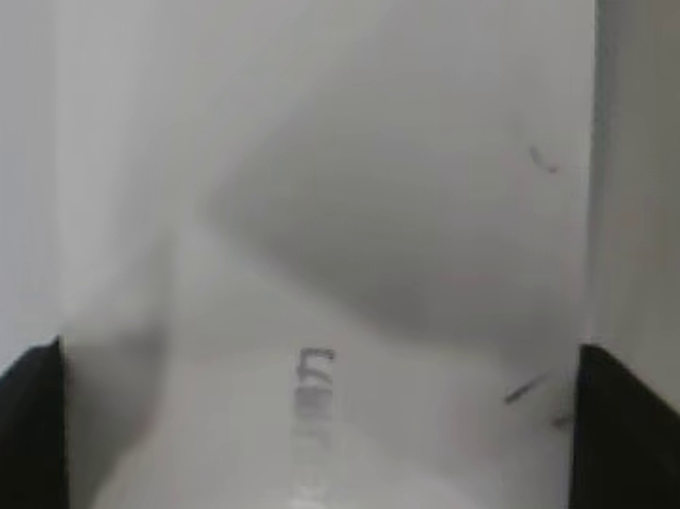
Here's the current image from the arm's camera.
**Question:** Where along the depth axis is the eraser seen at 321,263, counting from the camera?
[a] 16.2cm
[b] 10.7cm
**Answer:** [b]

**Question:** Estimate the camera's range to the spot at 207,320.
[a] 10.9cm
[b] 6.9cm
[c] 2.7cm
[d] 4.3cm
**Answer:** [a]

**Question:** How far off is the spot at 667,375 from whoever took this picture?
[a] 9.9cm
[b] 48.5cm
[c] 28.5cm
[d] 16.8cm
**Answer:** [d]

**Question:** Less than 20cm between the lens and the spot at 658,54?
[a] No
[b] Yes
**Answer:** [b]

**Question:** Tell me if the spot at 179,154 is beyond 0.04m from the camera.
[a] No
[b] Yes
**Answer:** [b]

